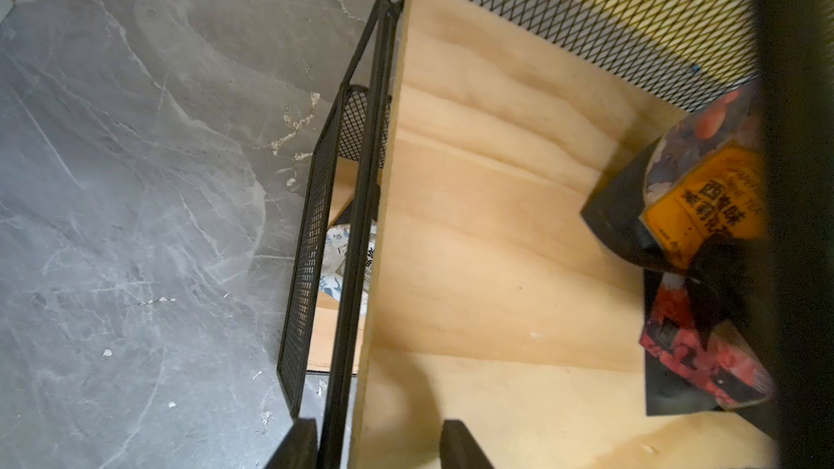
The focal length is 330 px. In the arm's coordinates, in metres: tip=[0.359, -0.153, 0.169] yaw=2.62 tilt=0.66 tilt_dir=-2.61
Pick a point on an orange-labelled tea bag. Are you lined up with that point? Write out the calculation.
Orange-labelled tea bag: at (697, 205)
Where the gripper would land if lowered straight down: (373, 439)
Error right in the image ≈ 0.127 m
Error up in the image ≈ 0.070 m
Image right, in the arm's axes = (cos(yaw), sin(yaw)) = (cos(2.62), sin(2.62)) = (-0.867, 0.498)
Image up, in the arm's axes = (-sin(yaw), cos(yaw)) = (-0.498, -0.867)
Move = error right × image right + error up × image up = 0.127 × (-0.867, 0.498) + 0.070 × (-0.498, -0.867) = (-0.145, 0.003) m
Target = tip + move = (0.359, -0.153) + (-0.145, 0.003) = (0.214, -0.150) m
Length of the move = √((-0.145)² + 0.003²) = 0.145 m
Lined up (within 0.02 m)? 0.145 ≥ 0.02, so no
